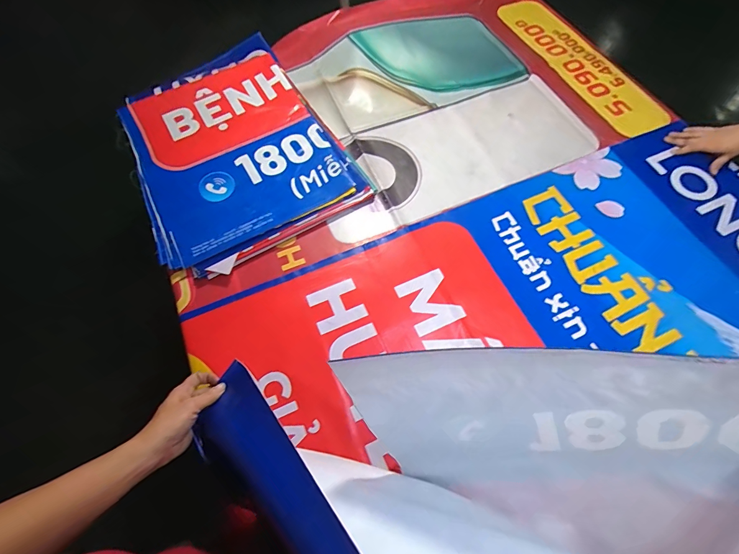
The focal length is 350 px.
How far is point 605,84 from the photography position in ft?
3.113

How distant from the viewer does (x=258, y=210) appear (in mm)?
752

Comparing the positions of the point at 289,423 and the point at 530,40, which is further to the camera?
the point at 530,40

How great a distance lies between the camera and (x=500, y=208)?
759mm

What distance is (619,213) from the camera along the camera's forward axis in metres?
0.751

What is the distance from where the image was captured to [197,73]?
0.985 meters

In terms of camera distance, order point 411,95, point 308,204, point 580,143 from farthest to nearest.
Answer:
1. point 411,95
2. point 580,143
3. point 308,204

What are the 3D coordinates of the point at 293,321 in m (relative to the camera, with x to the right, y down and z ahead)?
(-0.143, 0.084, 0.664)

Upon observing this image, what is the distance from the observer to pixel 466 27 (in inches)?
38.31

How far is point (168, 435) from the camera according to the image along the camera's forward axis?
1.371 ft

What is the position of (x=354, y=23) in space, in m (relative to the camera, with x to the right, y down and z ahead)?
(-0.044, -0.746, 1.035)

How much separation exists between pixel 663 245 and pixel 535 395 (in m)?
0.592

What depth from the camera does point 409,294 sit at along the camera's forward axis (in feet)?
2.209

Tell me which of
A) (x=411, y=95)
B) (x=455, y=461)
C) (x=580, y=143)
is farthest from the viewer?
(x=411, y=95)

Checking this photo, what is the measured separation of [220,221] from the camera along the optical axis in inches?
29.71

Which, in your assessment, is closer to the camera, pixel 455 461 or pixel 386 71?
pixel 455 461

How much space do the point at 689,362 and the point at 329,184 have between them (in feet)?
2.172

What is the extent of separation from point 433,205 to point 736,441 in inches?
22.26

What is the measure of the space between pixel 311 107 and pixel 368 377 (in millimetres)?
777

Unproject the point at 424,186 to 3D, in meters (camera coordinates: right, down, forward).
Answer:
(0.123, -0.203, 0.784)

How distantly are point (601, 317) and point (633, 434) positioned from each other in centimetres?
32.3

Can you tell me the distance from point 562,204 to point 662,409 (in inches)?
21.03

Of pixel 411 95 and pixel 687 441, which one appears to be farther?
pixel 411 95
